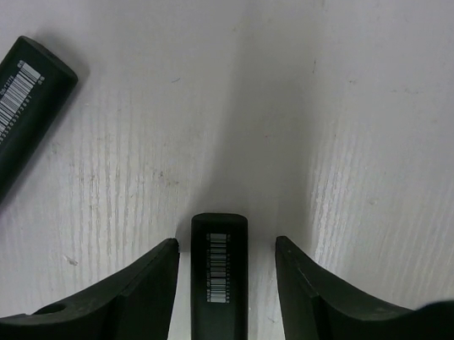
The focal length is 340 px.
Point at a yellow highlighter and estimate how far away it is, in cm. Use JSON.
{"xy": [218, 309], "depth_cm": 14.7}
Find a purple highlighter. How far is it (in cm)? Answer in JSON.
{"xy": [13, 114], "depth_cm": 12.3}
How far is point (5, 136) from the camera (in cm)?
12.6
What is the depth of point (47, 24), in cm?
12.4
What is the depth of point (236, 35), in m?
0.123
